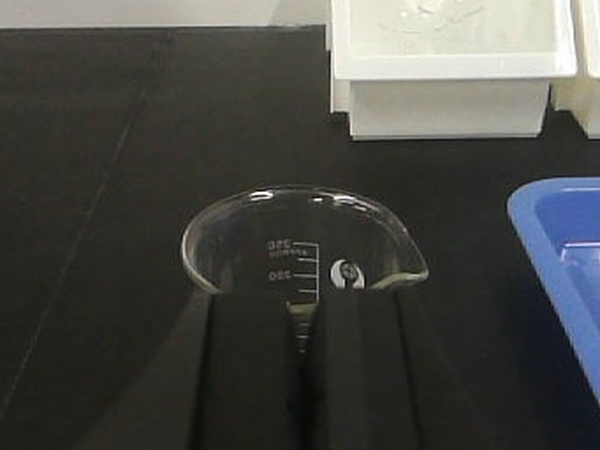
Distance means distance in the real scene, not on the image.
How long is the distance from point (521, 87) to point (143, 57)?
334 millimetres

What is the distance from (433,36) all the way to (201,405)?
63.1 cm

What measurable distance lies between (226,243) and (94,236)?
18.9 cm

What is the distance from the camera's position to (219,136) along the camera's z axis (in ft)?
1.926

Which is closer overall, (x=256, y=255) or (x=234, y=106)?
(x=256, y=255)

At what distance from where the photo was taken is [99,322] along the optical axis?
414 millimetres

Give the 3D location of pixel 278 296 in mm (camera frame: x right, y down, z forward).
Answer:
(-3, 9, 112)

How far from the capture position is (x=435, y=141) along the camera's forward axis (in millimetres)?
574

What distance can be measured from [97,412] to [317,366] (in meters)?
0.285

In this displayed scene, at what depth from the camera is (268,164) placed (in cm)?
55.1

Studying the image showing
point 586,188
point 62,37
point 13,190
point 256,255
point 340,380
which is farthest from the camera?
point 62,37

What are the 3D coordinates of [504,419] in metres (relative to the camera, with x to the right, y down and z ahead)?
(0.081, 0.076, 0.354)

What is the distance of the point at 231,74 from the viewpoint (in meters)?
0.687

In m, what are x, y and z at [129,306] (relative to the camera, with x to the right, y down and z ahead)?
(-0.082, 0.039, 0.425)

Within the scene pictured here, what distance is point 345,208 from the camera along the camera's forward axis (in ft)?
1.008

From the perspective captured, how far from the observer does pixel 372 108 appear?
56.0 centimetres

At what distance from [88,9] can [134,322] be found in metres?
0.472

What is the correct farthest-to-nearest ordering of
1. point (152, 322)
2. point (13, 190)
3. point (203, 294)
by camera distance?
point (13, 190), point (152, 322), point (203, 294)

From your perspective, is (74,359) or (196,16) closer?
(74,359)

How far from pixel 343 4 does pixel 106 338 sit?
0.262 meters

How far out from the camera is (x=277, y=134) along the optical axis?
58.8 centimetres

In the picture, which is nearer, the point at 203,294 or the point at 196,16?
the point at 203,294

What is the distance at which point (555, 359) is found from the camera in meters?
0.384
